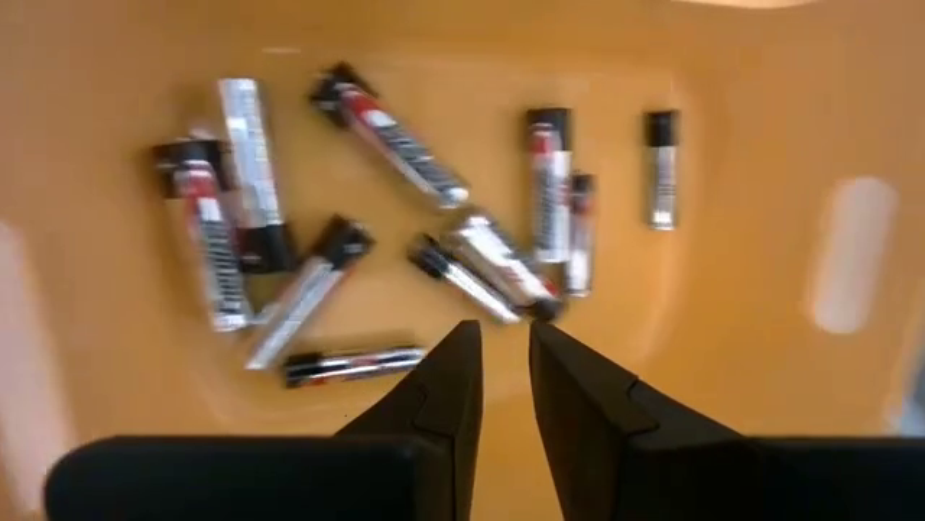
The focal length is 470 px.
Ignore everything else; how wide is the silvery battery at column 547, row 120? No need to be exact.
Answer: Something like 13 mm.
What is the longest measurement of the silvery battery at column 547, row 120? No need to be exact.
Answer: 51 mm or so.
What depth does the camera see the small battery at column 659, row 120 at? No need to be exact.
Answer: Roughly 170 mm from the viewpoint.
